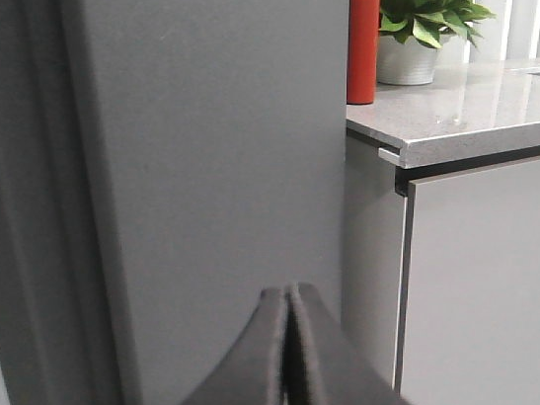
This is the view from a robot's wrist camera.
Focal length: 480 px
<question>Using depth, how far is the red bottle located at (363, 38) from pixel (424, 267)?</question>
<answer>45.2 centimeters</answer>
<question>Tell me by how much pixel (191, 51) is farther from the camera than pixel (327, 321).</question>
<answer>42.9 centimeters</answer>
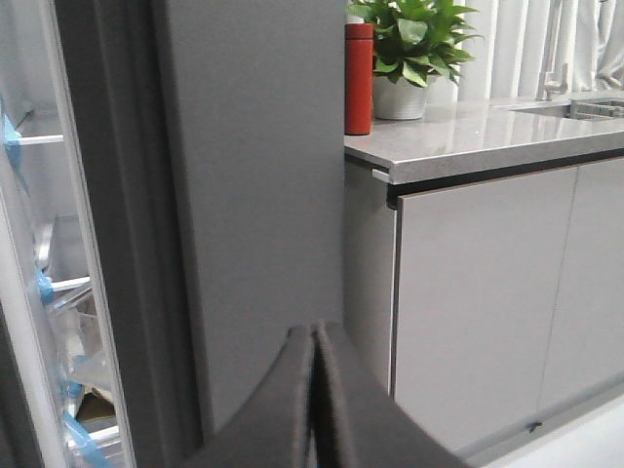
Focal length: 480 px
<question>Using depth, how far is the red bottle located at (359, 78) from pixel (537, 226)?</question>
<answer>56.3 centimeters</answer>
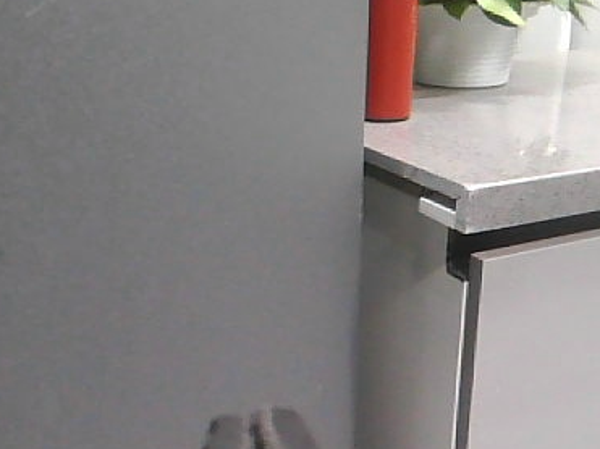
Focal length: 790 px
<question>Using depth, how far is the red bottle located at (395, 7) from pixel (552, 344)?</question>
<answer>41.9 centimeters</answer>
